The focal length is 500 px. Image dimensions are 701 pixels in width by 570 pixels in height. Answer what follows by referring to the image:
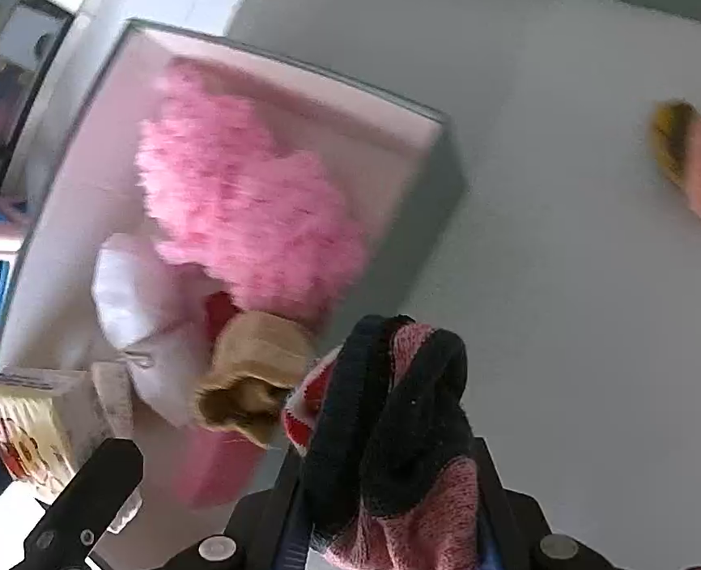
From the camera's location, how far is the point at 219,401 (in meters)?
0.221

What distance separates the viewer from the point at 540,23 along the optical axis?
25.6 cm

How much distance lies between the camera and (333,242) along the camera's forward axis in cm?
24.0

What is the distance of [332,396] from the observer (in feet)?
0.331

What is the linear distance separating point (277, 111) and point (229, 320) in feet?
0.428

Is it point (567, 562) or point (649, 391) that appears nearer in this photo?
point (567, 562)

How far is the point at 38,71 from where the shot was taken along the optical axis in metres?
1.133

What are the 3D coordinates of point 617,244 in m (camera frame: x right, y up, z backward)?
(0.139, 0.024, -0.235)

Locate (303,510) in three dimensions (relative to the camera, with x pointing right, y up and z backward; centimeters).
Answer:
(-1.0, -4.3, -8.8)

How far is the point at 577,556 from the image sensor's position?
65 millimetres

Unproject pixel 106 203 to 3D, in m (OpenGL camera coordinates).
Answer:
(-0.157, 0.055, -0.291)

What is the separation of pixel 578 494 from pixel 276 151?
0.821 ft

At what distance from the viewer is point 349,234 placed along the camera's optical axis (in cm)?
24.7

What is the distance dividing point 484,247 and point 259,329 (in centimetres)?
12.5

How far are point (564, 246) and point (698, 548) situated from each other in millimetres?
192

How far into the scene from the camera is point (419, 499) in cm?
8.8

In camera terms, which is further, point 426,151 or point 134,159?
point 134,159

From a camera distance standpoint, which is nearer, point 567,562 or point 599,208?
point 567,562

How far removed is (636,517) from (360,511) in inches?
8.41

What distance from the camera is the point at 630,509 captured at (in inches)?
8.61

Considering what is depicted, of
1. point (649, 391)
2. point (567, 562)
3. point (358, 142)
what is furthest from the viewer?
point (358, 142)

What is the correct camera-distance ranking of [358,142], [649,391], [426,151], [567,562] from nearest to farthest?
1. [567,562]
2. [426,151]
3. [649,391]
4. [358,142]

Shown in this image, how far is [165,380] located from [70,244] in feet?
0.360
